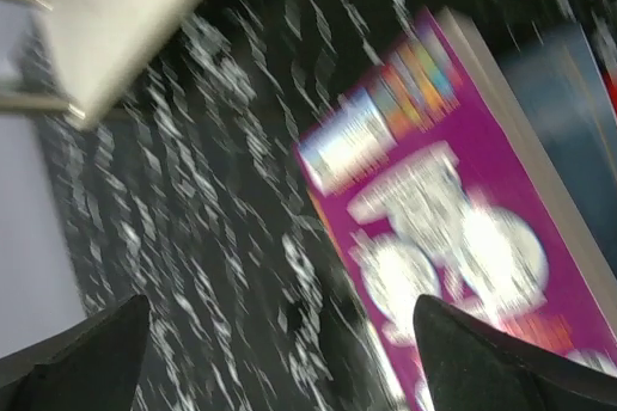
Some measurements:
**Should a stitched panorama frame go on the right or left edge to reveal more space on the side of the gripper opposite the blue book?**
left

**To measure how far the blue book is from the gripper, holding the tape's zero end at the blue book, which way would the tape run as seen from the camera, left or right?**
left

